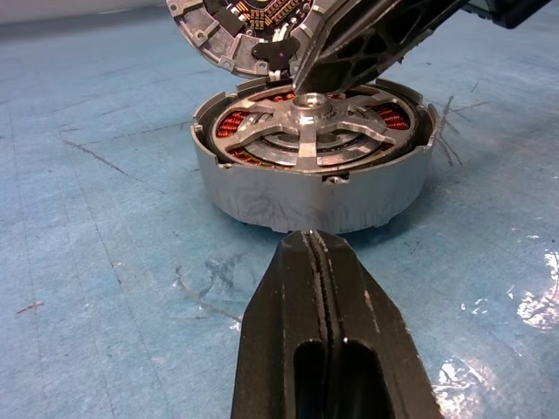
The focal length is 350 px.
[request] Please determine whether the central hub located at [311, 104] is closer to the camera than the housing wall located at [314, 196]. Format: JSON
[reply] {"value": false}
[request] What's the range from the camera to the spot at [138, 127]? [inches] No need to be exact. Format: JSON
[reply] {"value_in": 9}
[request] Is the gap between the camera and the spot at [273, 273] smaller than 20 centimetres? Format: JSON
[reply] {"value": true}
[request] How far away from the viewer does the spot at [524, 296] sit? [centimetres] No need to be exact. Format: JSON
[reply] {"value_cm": 11}
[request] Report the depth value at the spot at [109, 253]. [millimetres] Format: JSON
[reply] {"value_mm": 131}
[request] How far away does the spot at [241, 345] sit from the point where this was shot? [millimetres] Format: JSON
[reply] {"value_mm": 63}
